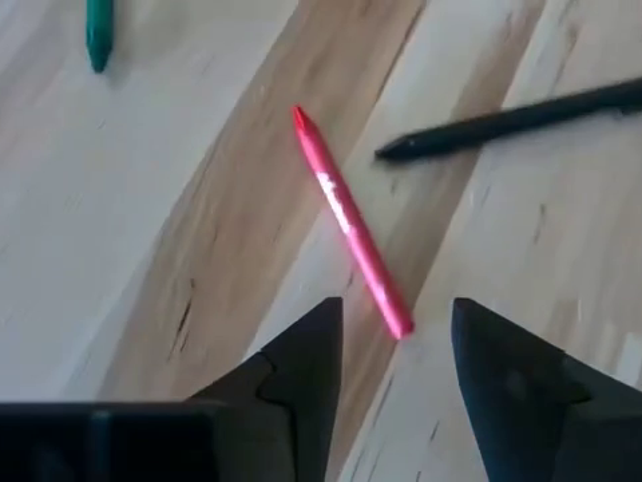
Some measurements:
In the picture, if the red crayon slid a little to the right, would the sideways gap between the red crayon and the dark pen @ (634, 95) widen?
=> no
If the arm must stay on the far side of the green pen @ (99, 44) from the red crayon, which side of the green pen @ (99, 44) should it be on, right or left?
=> left
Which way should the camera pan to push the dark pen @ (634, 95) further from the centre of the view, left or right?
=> left
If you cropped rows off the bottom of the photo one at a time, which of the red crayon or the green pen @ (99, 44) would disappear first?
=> the red crayon
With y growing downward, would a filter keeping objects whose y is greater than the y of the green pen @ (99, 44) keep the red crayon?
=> yes
